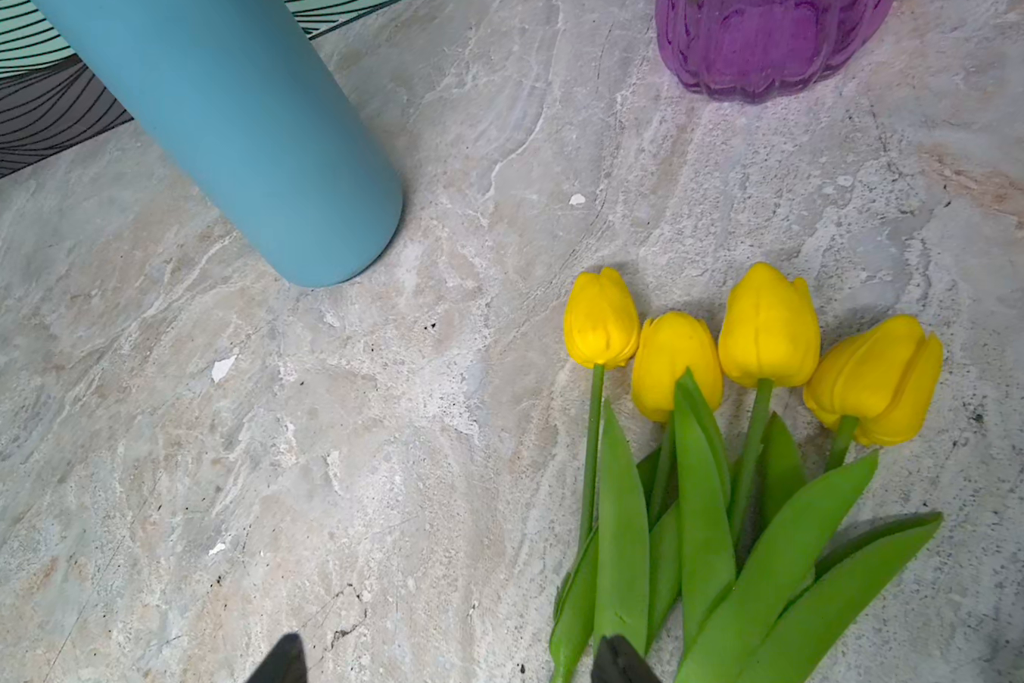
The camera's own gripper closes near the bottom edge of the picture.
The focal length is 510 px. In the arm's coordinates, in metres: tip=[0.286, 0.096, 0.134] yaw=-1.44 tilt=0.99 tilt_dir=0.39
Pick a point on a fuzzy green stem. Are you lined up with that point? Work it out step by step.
Fuzzy green stem: at (765, 384)
Where the gripper would land if it went straight down: (561, 664)
Gap right in the picture ≈ 0.091 m
Gap up in the picture ≈ 0.092 m
Picture right, in the arm's axes = (cos(yaw), sin(yaw)) = (cos(-1.44), sin(-1.44)) = (0.130, -0.991)
Picture up, in the arm's axes = (-sin(yaw), cos(yaw)) = (0.991, 0.130)
Move = gap right × picture right + gap up × picture up = 0.091 × (0.130, -0.991) + 0.092 × (0.991, 0.130) = (0.103, -0.078) m
Target = tip + move = (0.286, 0.096) + (0.103, -0.078) = (0.389, 0.018) m
Length of the move = √(0.103² + (-0.078)²) = 0.129 m
Lined up (within 0.02 m)? 0.129 ≥ 0.02, so no
